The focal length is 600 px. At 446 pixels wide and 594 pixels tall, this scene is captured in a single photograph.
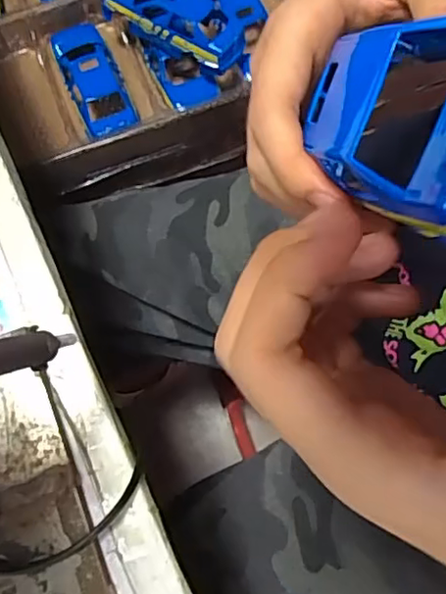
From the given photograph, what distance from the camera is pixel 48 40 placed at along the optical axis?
576 mm

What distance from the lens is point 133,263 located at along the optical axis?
513mm

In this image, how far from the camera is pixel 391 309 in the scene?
16.7 cm

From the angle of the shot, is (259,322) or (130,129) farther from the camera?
(130,129)

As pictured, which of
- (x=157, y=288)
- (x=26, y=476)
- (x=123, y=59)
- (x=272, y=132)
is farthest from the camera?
(x=123, y=59)

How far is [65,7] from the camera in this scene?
570 mm

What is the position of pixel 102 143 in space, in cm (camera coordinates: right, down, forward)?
(-10.5, -13.4, 52.6)

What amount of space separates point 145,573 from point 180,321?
287 millimetres

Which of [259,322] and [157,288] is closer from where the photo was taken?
[259,322]

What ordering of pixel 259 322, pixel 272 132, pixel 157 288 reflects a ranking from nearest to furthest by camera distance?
pixel 259 322 → pixel 272 132 → pixel 157 288

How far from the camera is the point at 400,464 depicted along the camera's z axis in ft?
0.41

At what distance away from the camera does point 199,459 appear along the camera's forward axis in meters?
1.00

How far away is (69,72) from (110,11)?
6.5 cm

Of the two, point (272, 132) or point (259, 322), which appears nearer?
point (259, 322)

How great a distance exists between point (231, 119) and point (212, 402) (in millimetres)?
574

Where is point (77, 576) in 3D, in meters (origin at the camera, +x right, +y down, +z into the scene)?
(-0.062, 0.119, 0.257)

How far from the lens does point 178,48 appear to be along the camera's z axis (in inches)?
20.98

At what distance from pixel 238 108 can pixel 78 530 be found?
408mm

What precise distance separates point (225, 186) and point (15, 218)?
9.78 inches

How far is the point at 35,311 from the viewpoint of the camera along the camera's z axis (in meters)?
0.30

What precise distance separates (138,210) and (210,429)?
0.57m

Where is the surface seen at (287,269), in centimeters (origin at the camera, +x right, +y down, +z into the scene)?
(1.4, -0.6, 13.1)

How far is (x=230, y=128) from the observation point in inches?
22.94
